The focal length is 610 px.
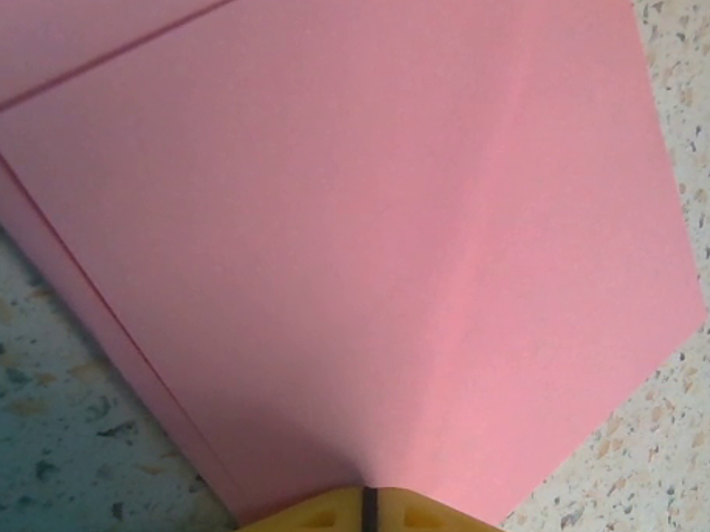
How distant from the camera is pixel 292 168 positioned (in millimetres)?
79

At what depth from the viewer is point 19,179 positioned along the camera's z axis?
0.07m

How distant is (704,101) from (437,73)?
62 millimetres

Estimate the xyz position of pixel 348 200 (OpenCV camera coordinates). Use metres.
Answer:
(-0.001, -0.009, 0.084)

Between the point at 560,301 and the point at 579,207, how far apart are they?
17 millimetres

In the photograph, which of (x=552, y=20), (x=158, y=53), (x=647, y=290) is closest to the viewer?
(x=158, y=53)

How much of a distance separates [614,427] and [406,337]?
56mm

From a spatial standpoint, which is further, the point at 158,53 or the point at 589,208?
the point at 589,208

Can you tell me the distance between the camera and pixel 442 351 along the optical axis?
9.5 cm

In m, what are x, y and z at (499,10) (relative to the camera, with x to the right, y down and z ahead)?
(0.021, -0.038, 0.091)

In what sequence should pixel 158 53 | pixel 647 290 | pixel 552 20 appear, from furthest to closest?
pixel 647 290
pixel 552 20
pixel 158 53

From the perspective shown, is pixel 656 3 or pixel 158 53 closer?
pixel 158 53

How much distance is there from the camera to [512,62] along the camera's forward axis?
9.3 cm

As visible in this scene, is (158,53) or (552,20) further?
(552,20)

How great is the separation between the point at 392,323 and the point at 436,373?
0.48 inches

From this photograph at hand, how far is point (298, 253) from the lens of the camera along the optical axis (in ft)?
0.27

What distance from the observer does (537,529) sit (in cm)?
11.3

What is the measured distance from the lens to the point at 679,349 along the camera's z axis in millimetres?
124

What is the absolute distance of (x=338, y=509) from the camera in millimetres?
79

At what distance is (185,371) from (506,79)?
6.3 cm

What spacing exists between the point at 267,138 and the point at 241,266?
0.02m

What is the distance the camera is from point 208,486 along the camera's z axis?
80 millimetres

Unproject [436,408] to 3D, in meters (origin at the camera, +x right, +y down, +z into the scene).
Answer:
(0.013, 0.023, 0.097)
